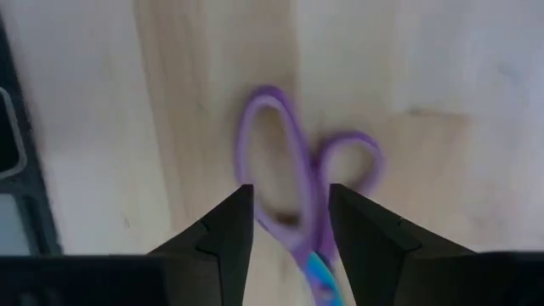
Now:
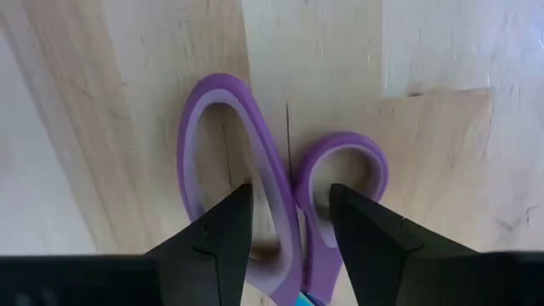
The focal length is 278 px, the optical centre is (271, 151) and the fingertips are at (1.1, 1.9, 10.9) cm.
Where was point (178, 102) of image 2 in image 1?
[241, 102]
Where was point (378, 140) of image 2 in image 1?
[384, 142]
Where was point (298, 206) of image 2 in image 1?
[318, 183]
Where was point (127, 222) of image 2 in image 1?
[194, 189]
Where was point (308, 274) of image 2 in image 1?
[320, 238]
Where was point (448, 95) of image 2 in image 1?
[439, 117]
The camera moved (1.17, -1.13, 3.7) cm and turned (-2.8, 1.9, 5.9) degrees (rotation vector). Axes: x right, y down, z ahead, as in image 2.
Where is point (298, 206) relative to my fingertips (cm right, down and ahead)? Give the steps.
Same point in image 1: (318, 183)
Lens distortion: small
Corrected for the turn = (318, 183) rotated by (2.8, -1.9, -5.9) degrees = (311, 165)
Shift in y = 165 - 206 = -41 px
Pixels from centre = 165 - 151 = 14 px
Depth = (focal length * move down - pixels from centre * move ahead) / shift = (278 * (-1.13) - 14 * 3.7) / (-41) = (-314.14 - 51.8) / (-41) = -365.94 / (-41) = 8.9 cm
Right of the camera = (x - centre x) * depth / focal length = (298 - 271) * 8.9 / 278 = 0.9 cm
Down from the camera = (y - centre y) * depth / focal length = (206 - 151) * 8.9 / 278 = 1.8 cm
From the fingertips = (right, down, depth) - fingertips = (0.9, 1.8, 8.9) - (1.1, 1.9, 10.9) = (-0.2, -0.1, -2.0) cm
Between the fingers? yes
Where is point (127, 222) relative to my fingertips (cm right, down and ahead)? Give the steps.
Same point in image 1: (194, 189)
Lens distortion: small
Corrected for the turn = (194, 189) rotated by (2.8, -1.9, -5.9) degrees = (188, 184)
Shift in x = 188 - 127 = 61 px
Pixels from centre = 188 - 271 = -83 px
Depth = (focal length * move right - pixels from centre * move ahead) / shift = (278 * 1.17 - (-83) * 3.7) / 61 = (325.26 - (-307.1)) / 61 = 632.36 / 61 = 10.4 cm
Right of the camera = (x - centre x) * depth / focal length = (127 - 271) * 10.4 / 278 = -5.4 cm
Down from the camera = (y - centre y) * depth / focal length = (222 - 151) * 10.4 / 278 = 2.7 cm
From the fingertips = (right, down, depth) - fingertips = (-5.4, 2.7, 10.4) - (1.1, 1.9, 10.9) = (-6.5, 0.8, -0.5) cm
Between the fingers? no
